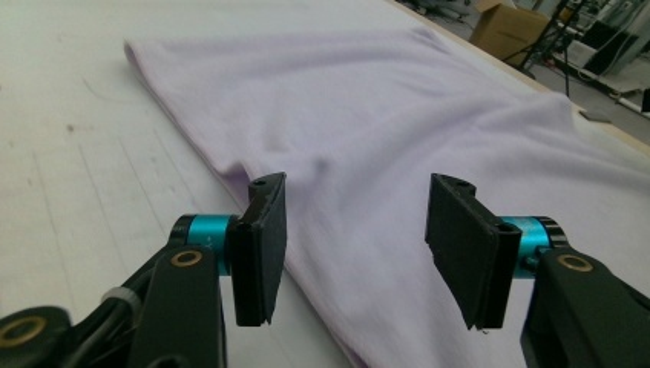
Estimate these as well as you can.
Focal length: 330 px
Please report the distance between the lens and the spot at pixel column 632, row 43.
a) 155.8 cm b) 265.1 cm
b
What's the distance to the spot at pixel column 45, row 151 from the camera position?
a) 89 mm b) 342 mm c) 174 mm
c
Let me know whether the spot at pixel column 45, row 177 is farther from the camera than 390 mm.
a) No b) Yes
a
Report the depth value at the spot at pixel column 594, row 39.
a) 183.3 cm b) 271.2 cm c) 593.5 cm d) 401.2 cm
b
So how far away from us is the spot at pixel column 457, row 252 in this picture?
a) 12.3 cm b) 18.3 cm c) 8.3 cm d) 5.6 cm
c
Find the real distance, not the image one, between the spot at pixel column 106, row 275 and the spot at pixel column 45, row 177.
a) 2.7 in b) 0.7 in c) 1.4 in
a
